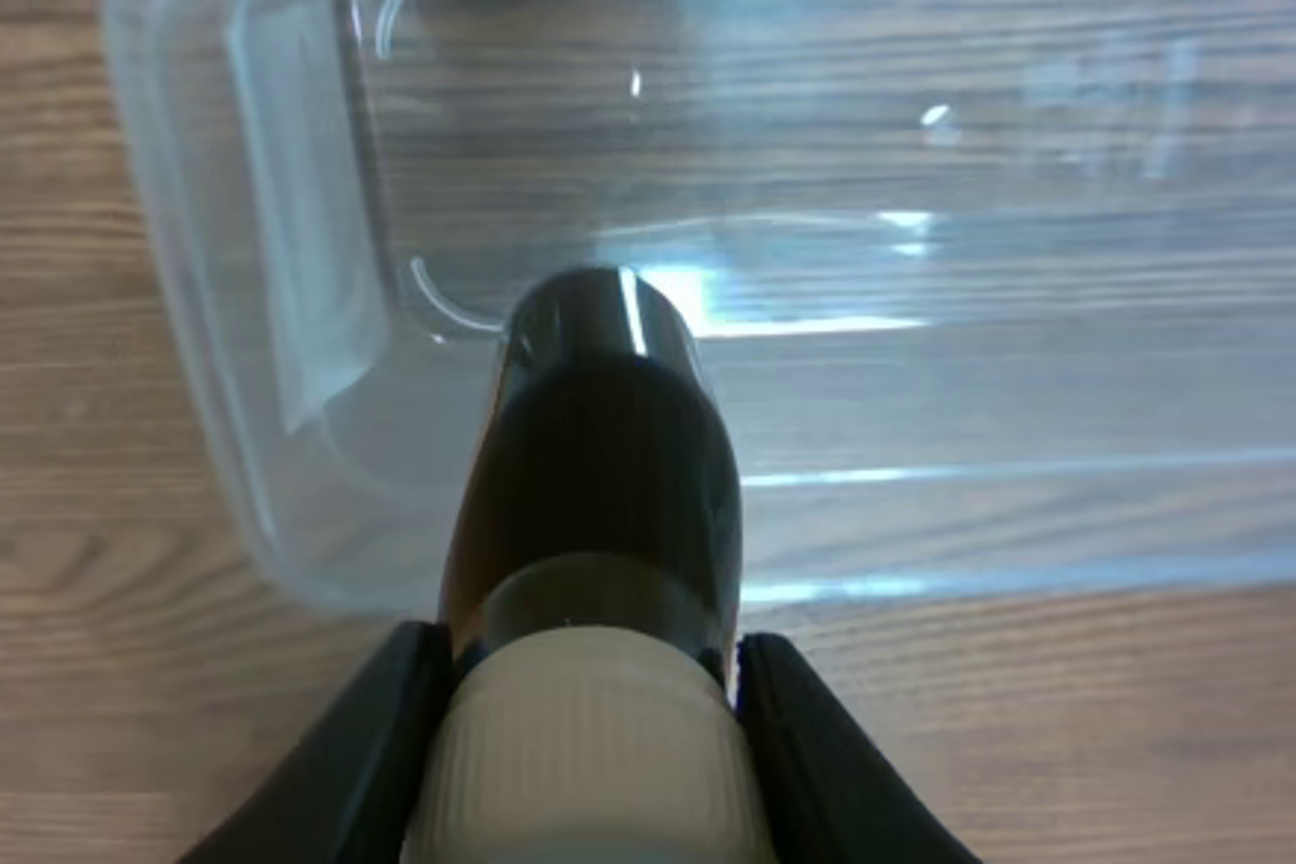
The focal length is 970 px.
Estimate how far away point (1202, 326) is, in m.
0.269
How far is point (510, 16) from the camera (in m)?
0.238
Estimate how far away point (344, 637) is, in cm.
32.9
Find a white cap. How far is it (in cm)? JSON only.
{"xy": [587, 770], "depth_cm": 6.8}
